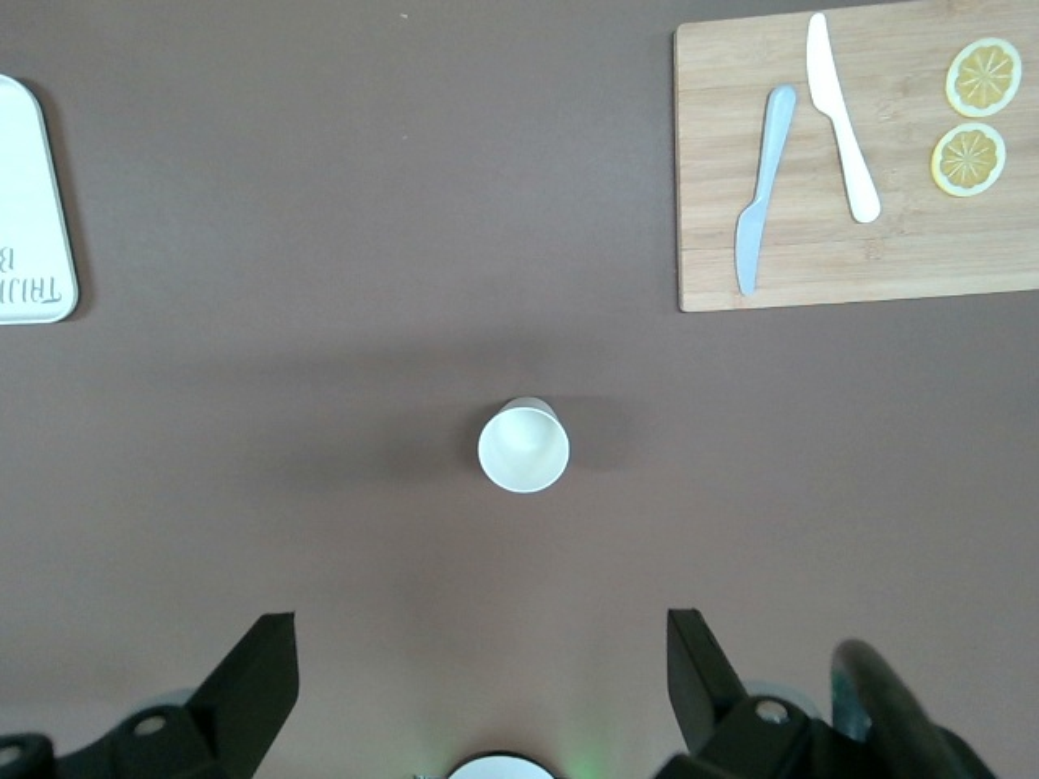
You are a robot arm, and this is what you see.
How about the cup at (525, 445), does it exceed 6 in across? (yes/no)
no
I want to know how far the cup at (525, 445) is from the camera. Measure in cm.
~56.9 cm
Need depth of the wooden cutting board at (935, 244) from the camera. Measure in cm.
~54.4 cm
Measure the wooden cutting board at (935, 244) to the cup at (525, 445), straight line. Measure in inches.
~15.8 in
